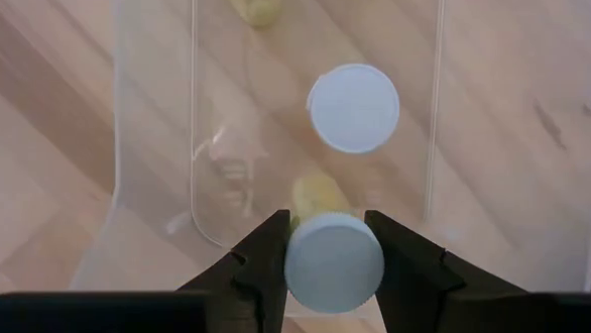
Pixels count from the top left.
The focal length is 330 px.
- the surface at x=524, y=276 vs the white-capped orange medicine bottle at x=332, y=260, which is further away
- The surface at x=524, y=276 is the farther one.
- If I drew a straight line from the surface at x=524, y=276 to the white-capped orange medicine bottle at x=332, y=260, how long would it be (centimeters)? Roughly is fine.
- 14 centimeters or so.
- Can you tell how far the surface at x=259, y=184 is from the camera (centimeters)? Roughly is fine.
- The camera is 16 centimeters from the surface at x=259, y=184.
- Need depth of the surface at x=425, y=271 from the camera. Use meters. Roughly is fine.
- The camera is 0.06 meters from the surface at x=425, y=271.
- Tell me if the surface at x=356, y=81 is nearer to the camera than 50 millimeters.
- Nope
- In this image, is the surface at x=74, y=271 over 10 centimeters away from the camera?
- Yep
